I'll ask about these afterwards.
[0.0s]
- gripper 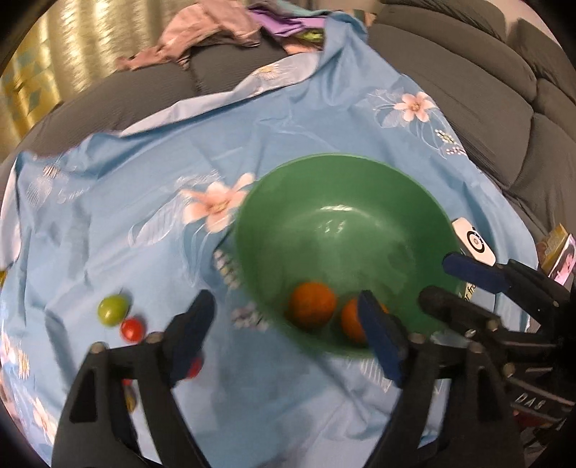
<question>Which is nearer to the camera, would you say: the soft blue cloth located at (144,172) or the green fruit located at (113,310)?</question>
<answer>green fruit</answer>
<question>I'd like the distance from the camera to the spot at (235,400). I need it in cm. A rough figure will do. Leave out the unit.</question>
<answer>15</answer>
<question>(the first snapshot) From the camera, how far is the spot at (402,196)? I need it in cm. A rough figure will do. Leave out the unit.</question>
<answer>22</answer>
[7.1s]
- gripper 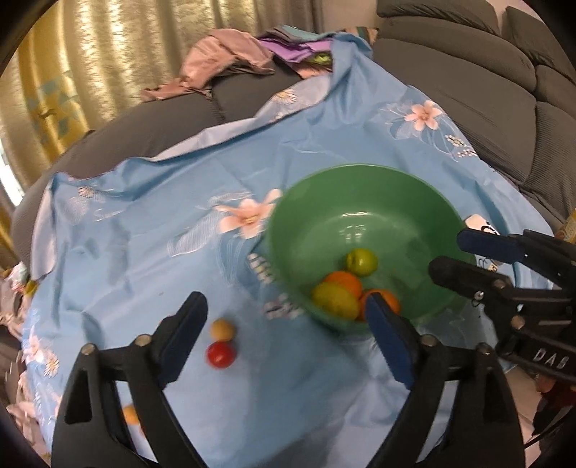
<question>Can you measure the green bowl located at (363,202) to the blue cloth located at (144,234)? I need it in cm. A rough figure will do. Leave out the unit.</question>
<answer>36</answer>
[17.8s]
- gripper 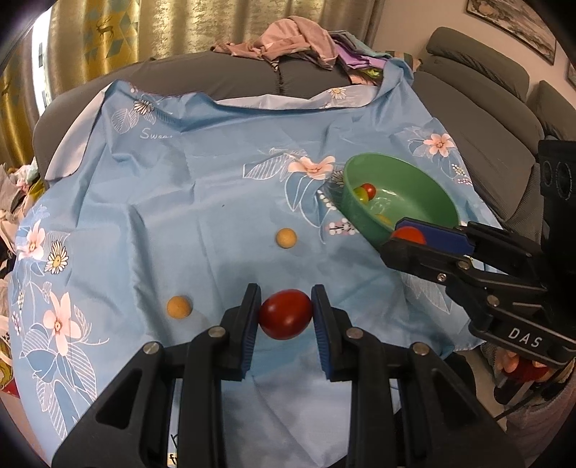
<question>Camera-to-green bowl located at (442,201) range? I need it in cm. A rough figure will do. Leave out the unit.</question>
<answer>31</answer>
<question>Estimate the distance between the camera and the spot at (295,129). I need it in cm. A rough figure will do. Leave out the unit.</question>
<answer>52</answer>
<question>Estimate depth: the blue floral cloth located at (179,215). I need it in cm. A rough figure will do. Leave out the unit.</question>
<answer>30</answer>
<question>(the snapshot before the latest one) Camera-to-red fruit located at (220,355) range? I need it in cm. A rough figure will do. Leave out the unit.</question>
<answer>18</answer>
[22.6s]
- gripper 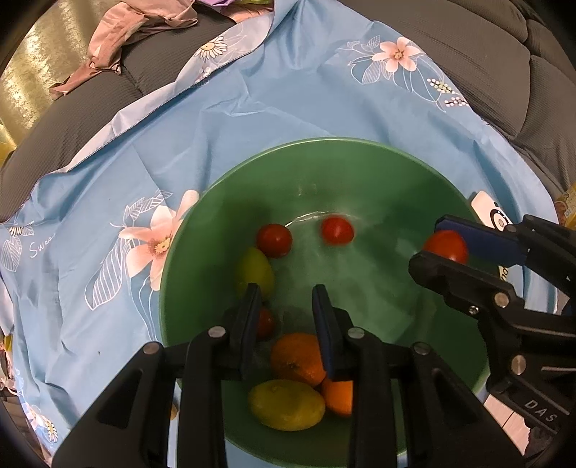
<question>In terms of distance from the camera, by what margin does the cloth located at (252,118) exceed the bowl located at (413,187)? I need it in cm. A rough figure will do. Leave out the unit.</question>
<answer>15</answer>
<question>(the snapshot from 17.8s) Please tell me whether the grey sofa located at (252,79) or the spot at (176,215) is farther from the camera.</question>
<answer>grey sofa located at (252,79)</answer>
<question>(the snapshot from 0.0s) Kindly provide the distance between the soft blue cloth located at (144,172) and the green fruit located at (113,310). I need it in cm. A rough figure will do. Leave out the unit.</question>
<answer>26</answer>
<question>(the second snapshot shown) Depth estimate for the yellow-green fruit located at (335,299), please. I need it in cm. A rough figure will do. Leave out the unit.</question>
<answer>17</answer>
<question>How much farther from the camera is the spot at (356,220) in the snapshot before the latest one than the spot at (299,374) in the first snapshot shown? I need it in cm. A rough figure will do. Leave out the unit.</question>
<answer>13</answer>
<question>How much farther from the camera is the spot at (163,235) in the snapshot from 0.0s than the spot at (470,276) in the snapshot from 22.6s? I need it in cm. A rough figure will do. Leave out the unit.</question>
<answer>18</answer>
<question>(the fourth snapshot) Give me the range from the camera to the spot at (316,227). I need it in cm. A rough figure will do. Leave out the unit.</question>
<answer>19</answer>
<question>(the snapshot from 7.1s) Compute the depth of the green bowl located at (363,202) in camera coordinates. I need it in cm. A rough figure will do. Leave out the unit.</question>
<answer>28</answer>
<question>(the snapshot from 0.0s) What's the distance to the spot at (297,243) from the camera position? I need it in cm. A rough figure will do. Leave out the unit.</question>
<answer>24</answer>
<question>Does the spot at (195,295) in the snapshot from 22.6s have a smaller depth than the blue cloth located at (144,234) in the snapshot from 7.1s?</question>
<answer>yes</answer>
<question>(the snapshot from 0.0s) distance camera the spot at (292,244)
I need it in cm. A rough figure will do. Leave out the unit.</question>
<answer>24</answer>
